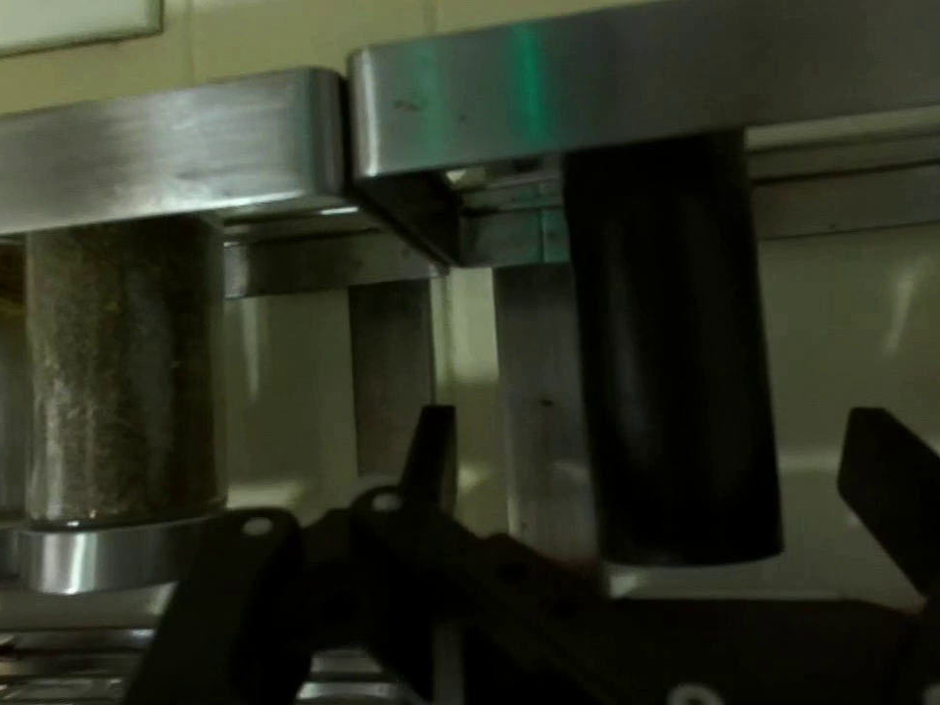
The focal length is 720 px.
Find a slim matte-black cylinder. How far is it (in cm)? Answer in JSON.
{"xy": [656, 194], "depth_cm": 14.3}
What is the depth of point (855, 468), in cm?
15.4
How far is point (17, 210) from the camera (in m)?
0.15
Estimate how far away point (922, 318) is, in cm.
20.5
